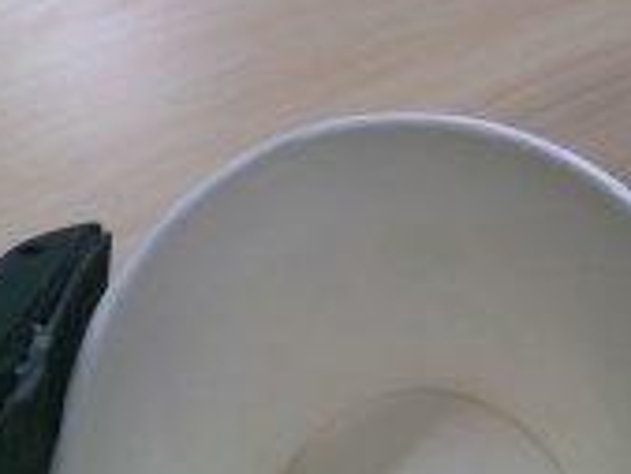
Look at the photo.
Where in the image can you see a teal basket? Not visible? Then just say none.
none
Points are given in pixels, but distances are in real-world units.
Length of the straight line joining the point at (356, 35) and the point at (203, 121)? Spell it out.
Seventy-eight millimetres.
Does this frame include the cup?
Yes.
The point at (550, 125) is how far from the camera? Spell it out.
Two hundred eighty-eight millimetres.
